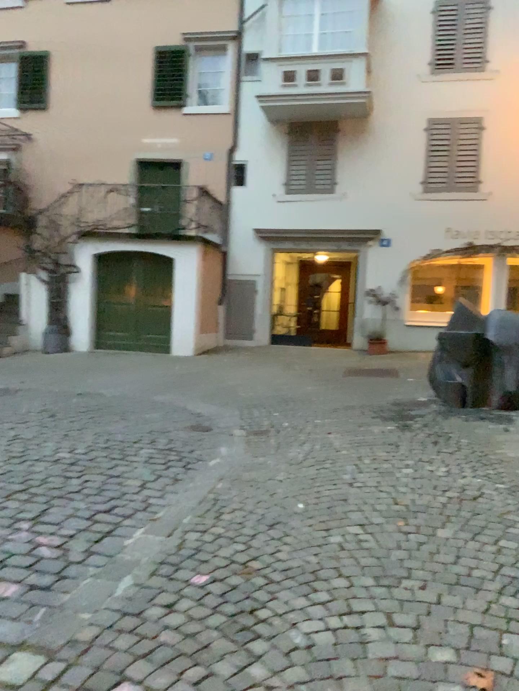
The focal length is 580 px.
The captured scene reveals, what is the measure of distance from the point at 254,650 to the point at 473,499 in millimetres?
2138

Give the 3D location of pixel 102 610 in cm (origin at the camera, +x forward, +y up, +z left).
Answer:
(238, -112, 64)

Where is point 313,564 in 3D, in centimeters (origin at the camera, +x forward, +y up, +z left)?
(281, -110, -27)

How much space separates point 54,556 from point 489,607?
202 centimetres

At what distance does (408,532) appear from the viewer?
3.20 metres

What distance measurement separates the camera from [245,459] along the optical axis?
4652 millimetres

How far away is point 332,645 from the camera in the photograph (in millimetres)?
2137

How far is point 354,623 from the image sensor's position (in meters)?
2.28

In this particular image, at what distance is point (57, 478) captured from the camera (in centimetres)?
398

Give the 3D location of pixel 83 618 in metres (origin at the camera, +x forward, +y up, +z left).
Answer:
(2.32, -1.13, 0.70)

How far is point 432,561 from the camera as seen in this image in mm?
2842

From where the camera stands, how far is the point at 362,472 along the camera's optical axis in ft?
14.0

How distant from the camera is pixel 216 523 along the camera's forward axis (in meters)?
3.31

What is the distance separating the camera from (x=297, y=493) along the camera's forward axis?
12.6 feet

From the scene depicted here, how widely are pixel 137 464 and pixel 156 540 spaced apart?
1385 mm
